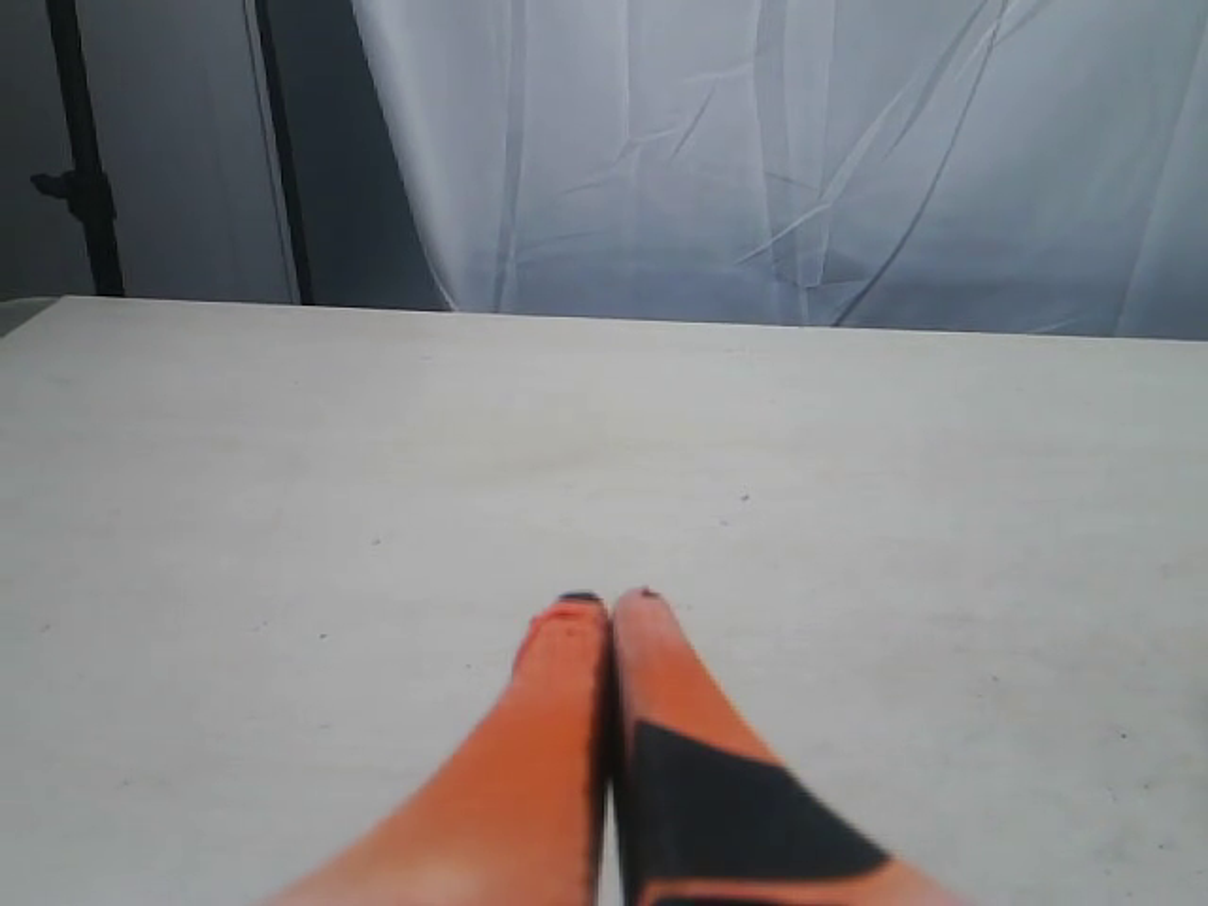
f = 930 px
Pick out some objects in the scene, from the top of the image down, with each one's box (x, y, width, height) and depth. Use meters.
- translucent plastic sheet: [355, 0, 853, 338]; 0.718 m
- black metal pole: [32, 0, 93, 296]; 0.699 m
- black metal pole: [255, 0, 60, 306]; 1.049 m

